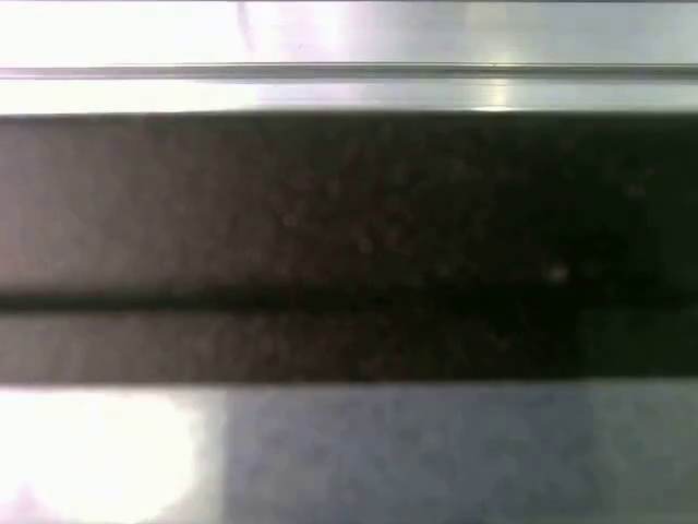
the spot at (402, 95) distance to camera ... 190 mm
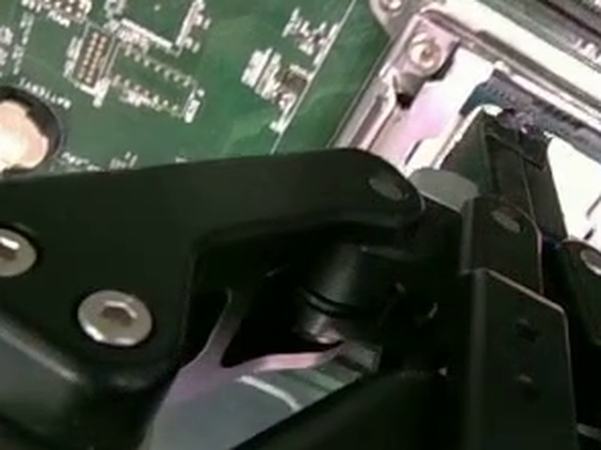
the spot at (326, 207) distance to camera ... 103 mm
